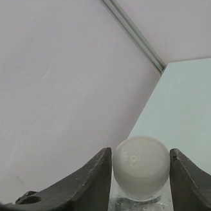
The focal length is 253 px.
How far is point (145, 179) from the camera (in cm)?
13.4
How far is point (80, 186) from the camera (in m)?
0.089
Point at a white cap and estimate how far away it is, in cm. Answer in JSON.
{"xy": [140, 165], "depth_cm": 13.7}
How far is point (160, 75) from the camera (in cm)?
100.5
